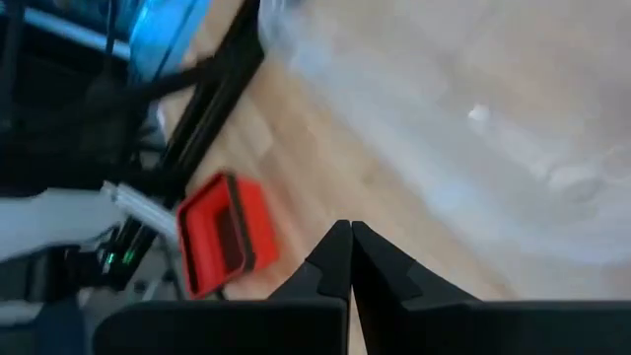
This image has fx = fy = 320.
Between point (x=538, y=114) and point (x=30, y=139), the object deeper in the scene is point (x=30, y=139).
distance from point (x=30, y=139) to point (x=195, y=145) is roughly 18.0 centimetres
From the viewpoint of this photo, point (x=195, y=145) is 46.4 centimetres away.
